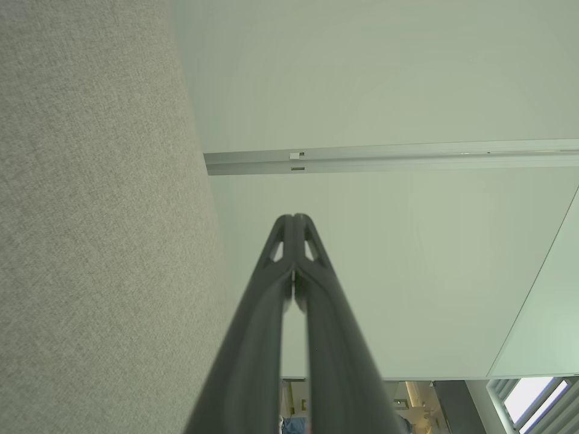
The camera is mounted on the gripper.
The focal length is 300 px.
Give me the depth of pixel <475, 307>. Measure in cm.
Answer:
96 centimeters.
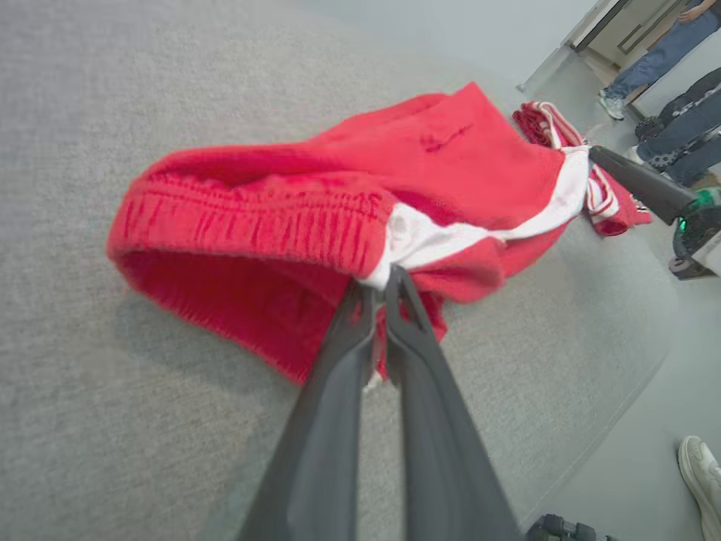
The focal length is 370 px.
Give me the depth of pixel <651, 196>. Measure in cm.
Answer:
26 centimeters.
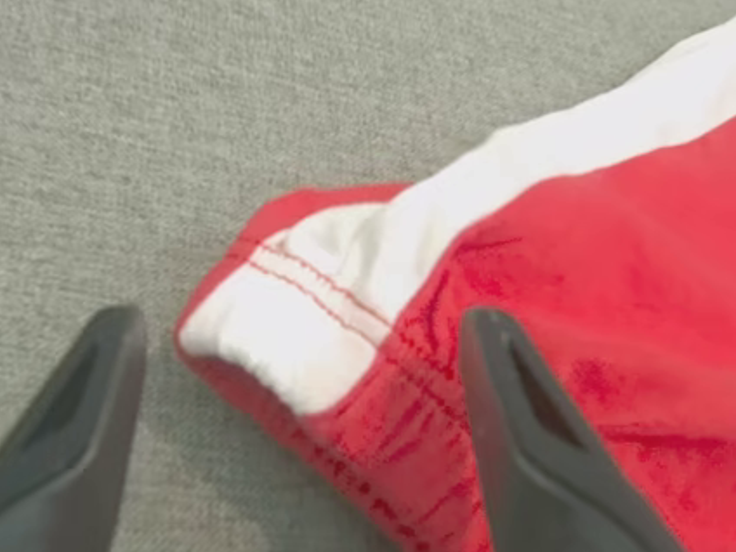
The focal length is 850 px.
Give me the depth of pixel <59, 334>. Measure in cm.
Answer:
13 centimeters.
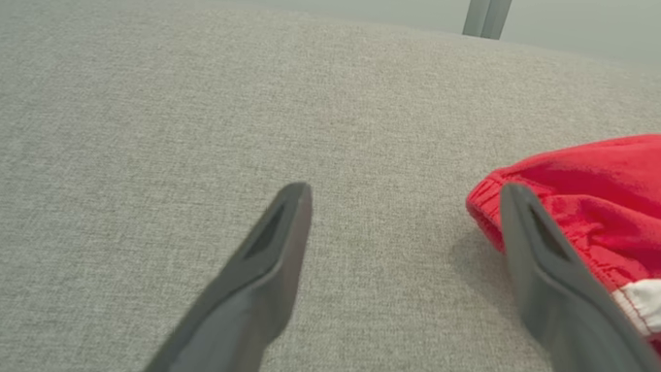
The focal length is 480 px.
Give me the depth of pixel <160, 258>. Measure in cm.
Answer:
21 centimeters.
